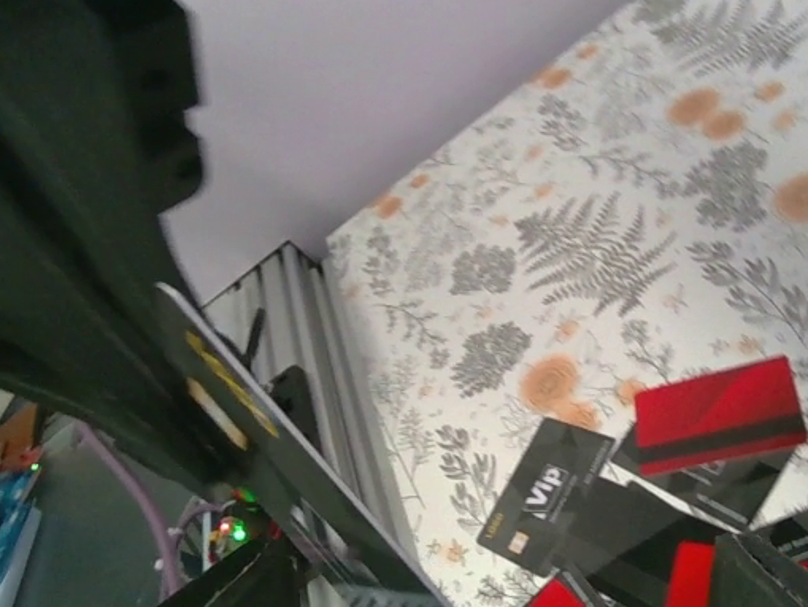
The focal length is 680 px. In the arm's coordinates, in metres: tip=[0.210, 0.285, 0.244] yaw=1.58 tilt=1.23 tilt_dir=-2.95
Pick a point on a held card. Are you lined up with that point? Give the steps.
Held card: at (221, 378)
Spot straight below the gripper: below the picture
Offset right in the picture ~ -0.023 m
Offset up in the picture ~ 0.016 m
Picture right, in the arm's axes = (cos(yaw), sin(yaw)) = (cos(1.58), sin(1.58)) = (-0.009, 1.000)
Picture up, in the arm's axes = (-sin(yaw), cos(yaw)) = (-1.000, -0.009)
Move = offset right * picture right + offset up * picture up = -0.023 * (-0.009, 1.000) + 0.016 * (-1.000, -0.009) = (-0.016, -0.023) m
New position = tip + move = (0.210, 0.285) + (-0.016, -0.023) = (0.194, 0.262) m
Length of the move = sqrt((-0.016)**2 + (-0.023)**2) = 0.028 m
Lined up (within 0.02 m)? 0.028 >= 0.02, so no
